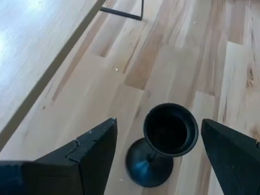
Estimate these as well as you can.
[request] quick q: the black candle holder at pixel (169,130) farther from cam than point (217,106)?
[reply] Nope.
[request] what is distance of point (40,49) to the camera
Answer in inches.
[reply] 6.4 inches.
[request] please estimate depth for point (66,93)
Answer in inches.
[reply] 12.1 inches.
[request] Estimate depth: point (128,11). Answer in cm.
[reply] 40.4 centimeters.
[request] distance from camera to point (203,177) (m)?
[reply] 0.241 meters.
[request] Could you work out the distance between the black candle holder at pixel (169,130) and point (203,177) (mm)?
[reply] 172 millimeters.
